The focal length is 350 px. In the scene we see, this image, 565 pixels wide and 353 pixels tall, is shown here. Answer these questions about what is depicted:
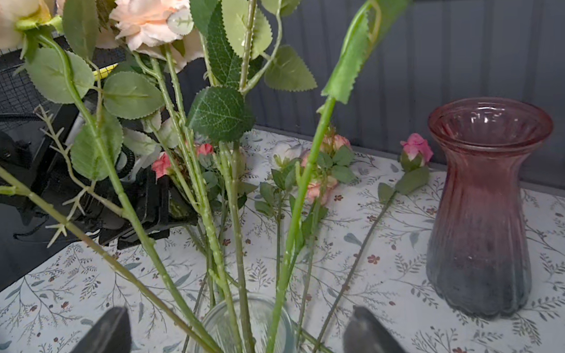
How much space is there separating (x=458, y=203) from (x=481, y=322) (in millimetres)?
138

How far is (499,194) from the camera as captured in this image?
0.368 metres

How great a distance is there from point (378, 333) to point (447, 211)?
0.355m

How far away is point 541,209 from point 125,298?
2.045 ft

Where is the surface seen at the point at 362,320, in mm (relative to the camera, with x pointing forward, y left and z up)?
(96, -19, -33)

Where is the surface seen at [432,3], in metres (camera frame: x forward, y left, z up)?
(0.570, -0.239, 0.265)

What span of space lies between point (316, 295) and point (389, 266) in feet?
0.353

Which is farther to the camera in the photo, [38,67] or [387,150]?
[387,150]

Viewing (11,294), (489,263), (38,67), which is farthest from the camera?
(11,294)

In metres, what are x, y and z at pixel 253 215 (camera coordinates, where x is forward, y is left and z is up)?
(0.650, 0.057, -0.064)

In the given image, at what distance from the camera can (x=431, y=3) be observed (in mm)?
571

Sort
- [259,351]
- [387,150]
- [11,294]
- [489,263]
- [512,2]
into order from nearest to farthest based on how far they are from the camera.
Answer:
[259,351], [489,263], [512,2], [11,294], [387,150]

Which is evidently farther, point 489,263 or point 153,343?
point 153,343

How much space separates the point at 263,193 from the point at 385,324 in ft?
0.985

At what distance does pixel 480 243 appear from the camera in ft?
1.299

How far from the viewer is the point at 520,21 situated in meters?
0.520

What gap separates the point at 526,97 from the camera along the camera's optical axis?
571mm

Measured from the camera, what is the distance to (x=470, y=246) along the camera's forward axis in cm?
40.4

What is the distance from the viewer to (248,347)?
0.780ft

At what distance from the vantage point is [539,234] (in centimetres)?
52.6

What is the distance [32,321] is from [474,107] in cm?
67.2

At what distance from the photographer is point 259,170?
0.769 meters

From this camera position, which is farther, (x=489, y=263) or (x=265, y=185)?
(x=265, y=185)
